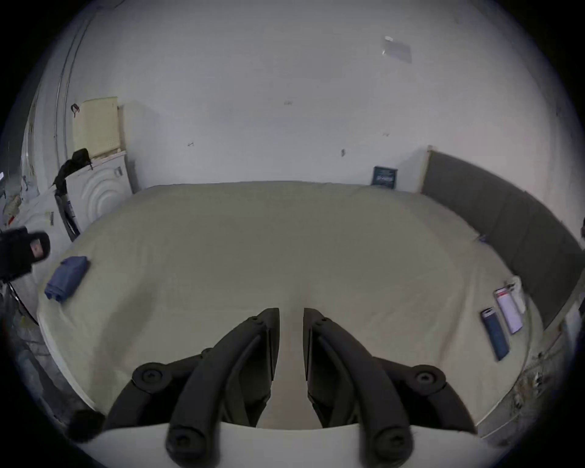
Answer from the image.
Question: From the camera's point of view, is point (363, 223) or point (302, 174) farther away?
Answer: Point (302, 174).

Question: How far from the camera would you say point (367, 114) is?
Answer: 80.4 centimetres.

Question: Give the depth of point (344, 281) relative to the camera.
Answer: 34.9 centimetres.

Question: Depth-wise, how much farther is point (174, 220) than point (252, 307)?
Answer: 26.0 centimetres.

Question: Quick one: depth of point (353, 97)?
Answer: 75.5 centimetres.

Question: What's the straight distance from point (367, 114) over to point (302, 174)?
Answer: 55.6 centimetres.

